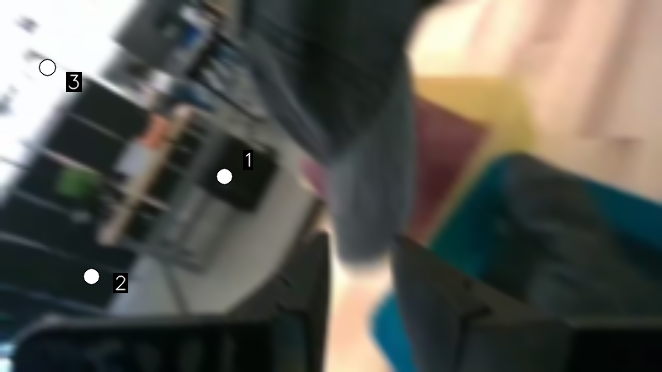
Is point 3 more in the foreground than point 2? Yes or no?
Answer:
yes
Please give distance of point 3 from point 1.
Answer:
2.17 m or so.
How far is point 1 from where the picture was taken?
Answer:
Roughly 2.44 m from the viewpoint.
